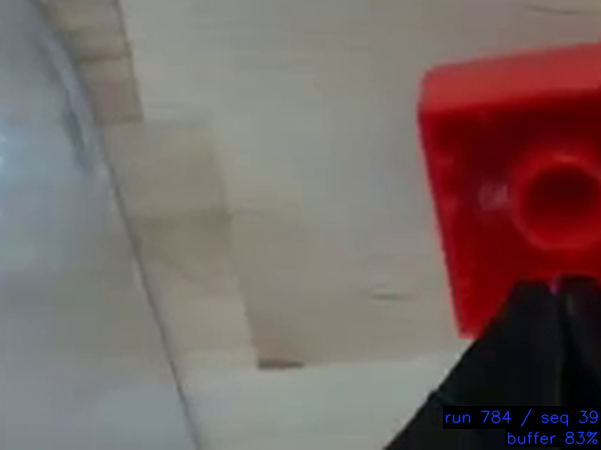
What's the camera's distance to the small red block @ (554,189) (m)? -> 0.111
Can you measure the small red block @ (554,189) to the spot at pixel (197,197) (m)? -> 0.057
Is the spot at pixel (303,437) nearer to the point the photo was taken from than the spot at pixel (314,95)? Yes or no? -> no
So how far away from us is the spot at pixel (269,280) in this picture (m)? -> 0.148
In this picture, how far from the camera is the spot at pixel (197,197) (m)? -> 0.144
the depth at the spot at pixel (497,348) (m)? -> 0.084
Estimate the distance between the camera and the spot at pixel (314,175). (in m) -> 0.139
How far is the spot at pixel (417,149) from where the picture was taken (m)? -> 0.134
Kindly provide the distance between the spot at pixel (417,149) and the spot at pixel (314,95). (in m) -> 0.017
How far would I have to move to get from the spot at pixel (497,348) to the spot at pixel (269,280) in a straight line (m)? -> 0.068
